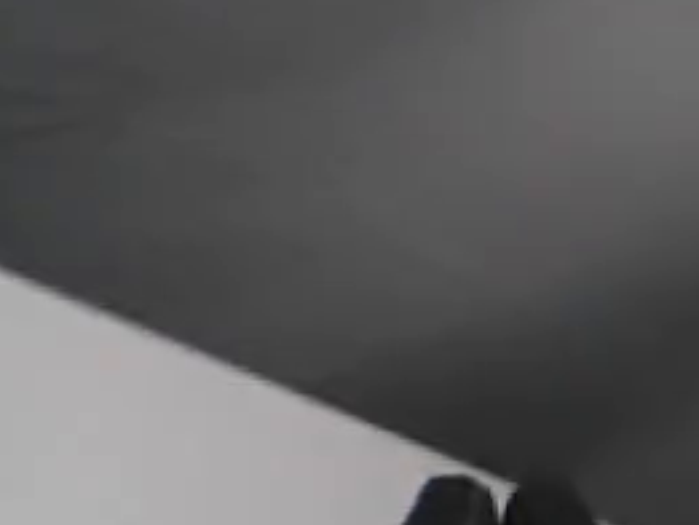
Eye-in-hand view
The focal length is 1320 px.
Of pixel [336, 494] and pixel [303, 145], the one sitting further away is pixel [303, 145].
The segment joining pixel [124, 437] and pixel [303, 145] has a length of 24.8 centimeters.
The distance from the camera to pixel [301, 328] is 77.4 centimeters.
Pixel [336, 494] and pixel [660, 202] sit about 25.8 centimeters from each other.
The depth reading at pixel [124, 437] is 48.4 centimeters.
